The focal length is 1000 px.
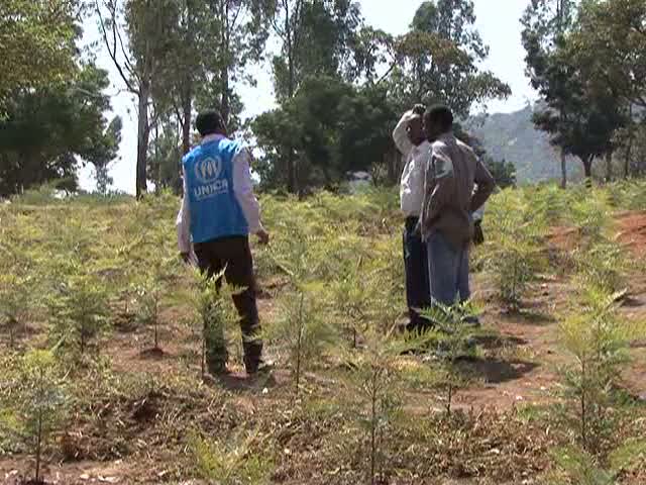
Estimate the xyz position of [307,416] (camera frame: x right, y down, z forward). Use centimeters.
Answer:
(-7, 82, 468)

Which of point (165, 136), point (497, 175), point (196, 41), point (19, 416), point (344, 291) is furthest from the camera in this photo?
point (165, 136)

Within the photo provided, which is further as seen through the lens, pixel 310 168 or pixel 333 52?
pixel 333 52

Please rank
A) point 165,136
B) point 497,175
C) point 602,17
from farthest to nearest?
1. point 165,136
2. point 497,175
3. point 602,17

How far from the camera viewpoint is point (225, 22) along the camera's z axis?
1580 inches

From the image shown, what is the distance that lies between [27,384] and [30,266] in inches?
182

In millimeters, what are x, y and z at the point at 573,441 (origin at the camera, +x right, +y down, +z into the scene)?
(1002, 792, 3988)

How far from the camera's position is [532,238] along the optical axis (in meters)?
8.66

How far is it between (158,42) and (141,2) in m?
1.39

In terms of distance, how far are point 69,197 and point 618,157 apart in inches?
1361

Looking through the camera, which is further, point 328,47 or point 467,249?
point 328,47

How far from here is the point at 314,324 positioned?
17.4ft

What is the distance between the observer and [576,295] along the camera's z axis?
7.92 meters

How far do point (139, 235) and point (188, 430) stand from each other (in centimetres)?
714

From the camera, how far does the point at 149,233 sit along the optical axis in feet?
37.5

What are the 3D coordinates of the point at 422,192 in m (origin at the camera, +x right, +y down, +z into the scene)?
(0.68, -0.34, 6.79)

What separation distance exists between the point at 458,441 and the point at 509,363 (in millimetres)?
2123

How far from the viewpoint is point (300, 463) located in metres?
4.22

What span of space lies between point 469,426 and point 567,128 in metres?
34.8

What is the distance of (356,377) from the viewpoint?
4113 millimetres

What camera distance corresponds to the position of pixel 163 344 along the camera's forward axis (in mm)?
7156

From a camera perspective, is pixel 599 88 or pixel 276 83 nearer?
pixel 599 88

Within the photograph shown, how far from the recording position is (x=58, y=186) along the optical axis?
108ft
